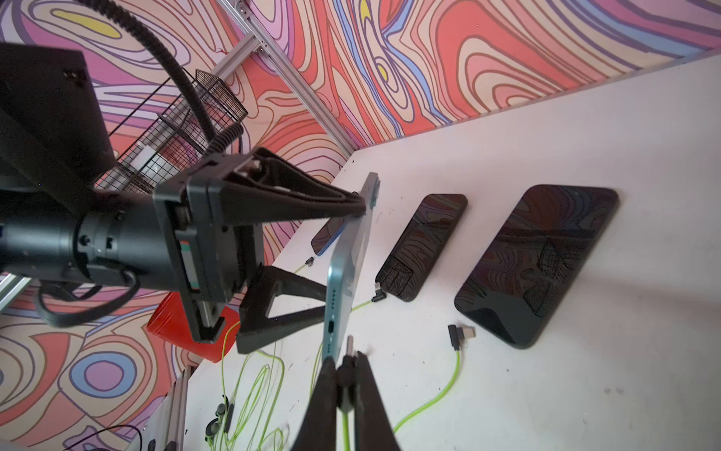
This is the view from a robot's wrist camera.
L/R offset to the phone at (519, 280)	Right by 14.9 centimetres.
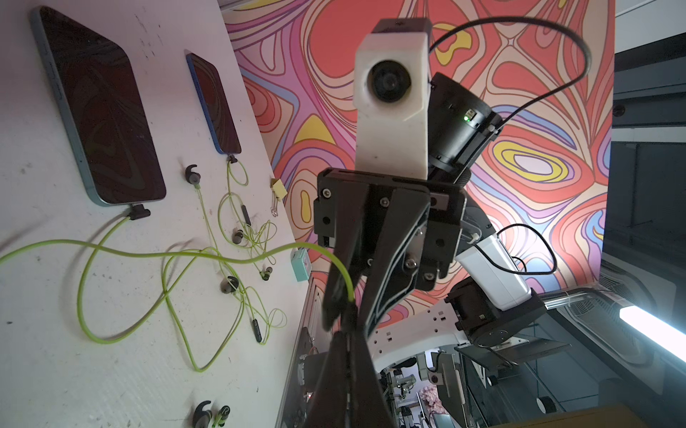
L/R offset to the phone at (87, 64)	Left by 21.9 centimetres.
